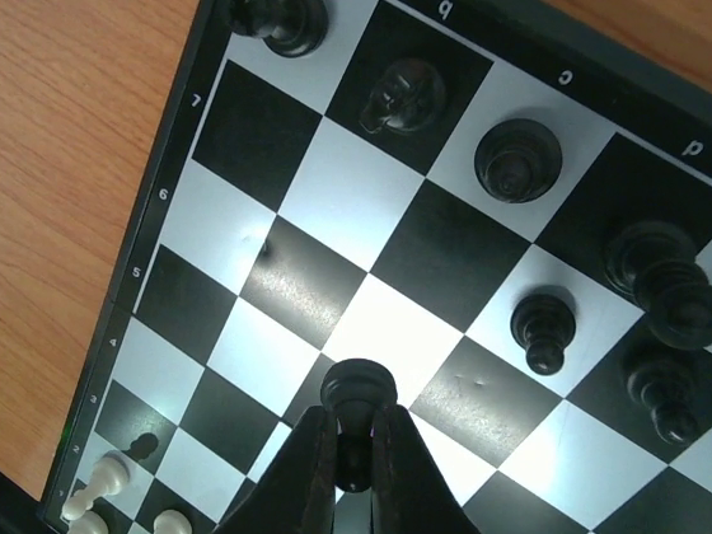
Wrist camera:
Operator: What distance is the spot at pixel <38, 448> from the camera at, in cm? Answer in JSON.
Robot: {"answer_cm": 25}
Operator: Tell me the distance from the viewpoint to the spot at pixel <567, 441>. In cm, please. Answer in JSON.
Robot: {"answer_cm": 14}
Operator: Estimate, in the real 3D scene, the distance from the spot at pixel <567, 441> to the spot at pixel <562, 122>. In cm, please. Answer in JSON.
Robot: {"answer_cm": 9}
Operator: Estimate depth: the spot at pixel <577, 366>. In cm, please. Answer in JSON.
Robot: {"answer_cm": 13}
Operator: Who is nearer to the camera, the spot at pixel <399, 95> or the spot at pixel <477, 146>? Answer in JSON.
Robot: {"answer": "spot at pixel <399, 95>"}
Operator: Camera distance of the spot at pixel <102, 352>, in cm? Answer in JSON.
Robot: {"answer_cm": 19}
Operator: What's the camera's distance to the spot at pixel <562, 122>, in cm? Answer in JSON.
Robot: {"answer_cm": 11}
